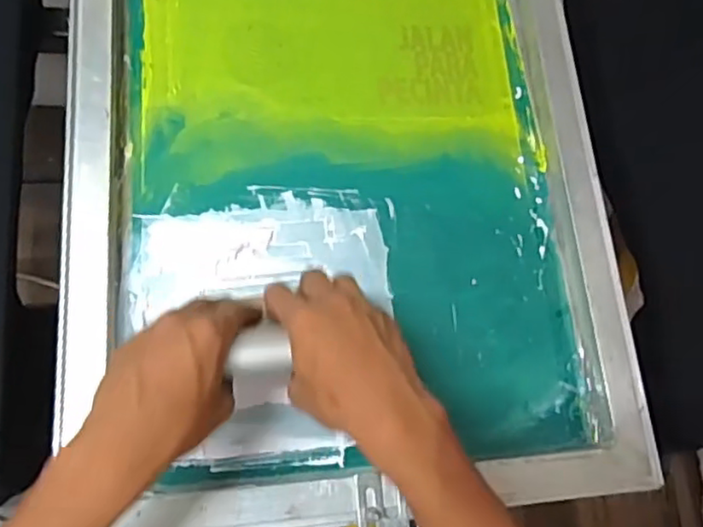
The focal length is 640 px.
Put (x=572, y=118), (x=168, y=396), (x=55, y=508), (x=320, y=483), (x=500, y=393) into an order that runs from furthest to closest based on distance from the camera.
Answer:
(x=572, y=118), (x=500, y=393), (x=320, y=483), (x=168, y=396), (x=55, y=508)

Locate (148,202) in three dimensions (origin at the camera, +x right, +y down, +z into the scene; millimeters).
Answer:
(-172, -53, 540)

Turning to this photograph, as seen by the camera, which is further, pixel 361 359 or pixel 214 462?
pixel 214 462

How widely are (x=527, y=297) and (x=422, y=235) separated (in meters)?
0.109

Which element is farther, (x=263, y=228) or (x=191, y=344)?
(x=263, y=228)

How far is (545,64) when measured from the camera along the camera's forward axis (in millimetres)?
621

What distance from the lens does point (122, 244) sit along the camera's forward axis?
52.6 centimetres

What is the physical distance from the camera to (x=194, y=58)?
1.923ft

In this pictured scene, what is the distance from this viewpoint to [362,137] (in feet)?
1.930

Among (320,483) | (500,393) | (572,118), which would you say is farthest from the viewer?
(572,118)

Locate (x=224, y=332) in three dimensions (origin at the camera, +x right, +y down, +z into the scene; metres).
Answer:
(-0.078, 0.042, 0.393)

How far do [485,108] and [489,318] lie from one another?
208 millimetres

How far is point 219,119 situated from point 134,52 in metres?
0.101

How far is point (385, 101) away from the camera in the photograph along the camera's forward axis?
60.2 centimetres

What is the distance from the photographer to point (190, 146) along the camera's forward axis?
562 millimetres

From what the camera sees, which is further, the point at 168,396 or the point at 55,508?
the point at 168,396

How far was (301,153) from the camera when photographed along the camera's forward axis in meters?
0.578

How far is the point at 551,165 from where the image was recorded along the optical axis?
0.609 m

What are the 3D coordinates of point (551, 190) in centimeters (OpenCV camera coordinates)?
(19.1, -7.0, 60.6)

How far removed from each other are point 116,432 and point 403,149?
0.364 m

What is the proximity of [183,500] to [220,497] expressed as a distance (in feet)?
0.087

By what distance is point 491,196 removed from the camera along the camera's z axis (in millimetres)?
596

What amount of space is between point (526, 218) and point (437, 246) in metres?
0.094
